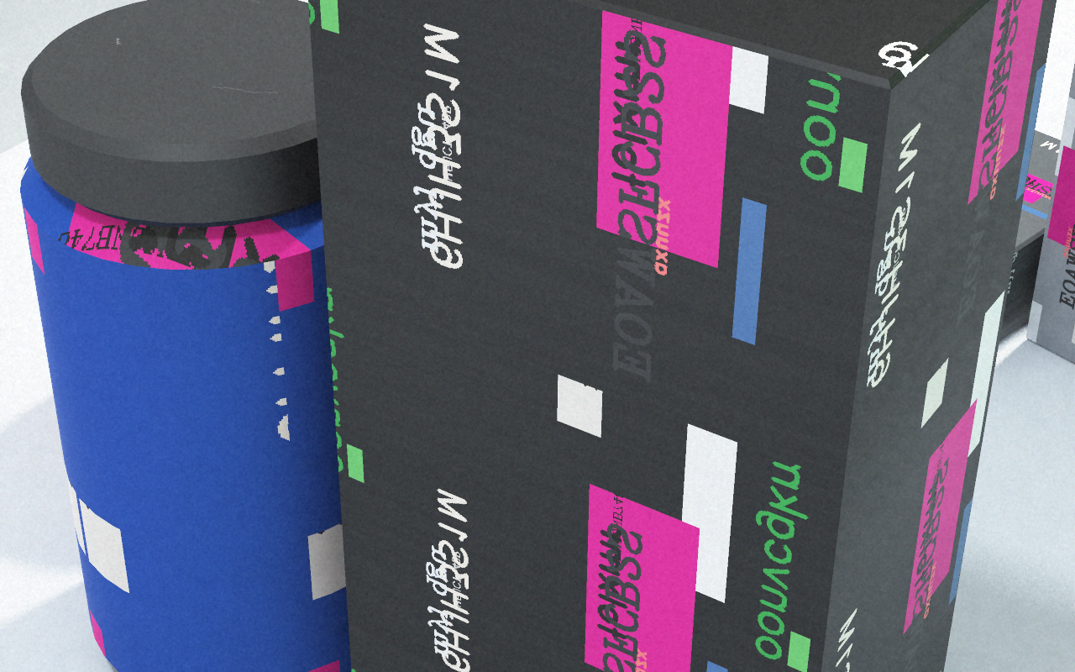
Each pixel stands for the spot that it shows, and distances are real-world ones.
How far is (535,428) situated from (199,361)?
64mm

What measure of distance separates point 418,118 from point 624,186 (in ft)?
0.109

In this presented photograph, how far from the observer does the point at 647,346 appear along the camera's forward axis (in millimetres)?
268

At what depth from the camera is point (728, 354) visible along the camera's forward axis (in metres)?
0.260

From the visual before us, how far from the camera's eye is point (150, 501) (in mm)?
338

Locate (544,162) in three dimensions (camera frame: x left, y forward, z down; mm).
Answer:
(-1, 262, -23)

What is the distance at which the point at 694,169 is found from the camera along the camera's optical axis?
24.9 centimetres

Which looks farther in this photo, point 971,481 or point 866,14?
point 971,481

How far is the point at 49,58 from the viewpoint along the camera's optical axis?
0.326 metres

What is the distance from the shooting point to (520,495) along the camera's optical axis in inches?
11.69

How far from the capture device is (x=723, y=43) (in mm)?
237

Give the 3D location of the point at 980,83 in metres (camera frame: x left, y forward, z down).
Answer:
(-0.058, 0.256, -0.033)

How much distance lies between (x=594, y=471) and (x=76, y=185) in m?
0.096

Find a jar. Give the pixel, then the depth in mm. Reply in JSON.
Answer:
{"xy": [191, 332], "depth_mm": 316}

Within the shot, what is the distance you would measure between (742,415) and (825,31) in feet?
0.180

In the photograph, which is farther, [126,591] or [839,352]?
[126,591]

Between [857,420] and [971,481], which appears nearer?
[857,420]

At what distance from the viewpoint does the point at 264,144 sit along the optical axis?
304 millimetres
